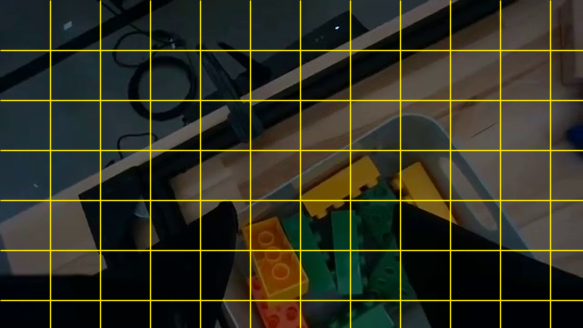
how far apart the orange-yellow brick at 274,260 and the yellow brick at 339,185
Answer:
7.6 cm
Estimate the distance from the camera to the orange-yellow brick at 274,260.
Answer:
22.2 cm
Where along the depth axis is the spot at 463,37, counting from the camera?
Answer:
27.5 cm
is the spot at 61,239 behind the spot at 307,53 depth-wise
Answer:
no
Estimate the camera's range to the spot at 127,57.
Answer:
129.3 cm
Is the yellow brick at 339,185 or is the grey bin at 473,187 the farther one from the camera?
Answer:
the yellow brick
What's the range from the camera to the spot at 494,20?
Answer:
27.3 cm
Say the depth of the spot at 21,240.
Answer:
29.7 cm
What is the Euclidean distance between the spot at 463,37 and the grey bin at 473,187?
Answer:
16.8 cm
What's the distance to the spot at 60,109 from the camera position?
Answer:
129.9 cm
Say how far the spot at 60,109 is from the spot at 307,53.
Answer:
124.4 cm
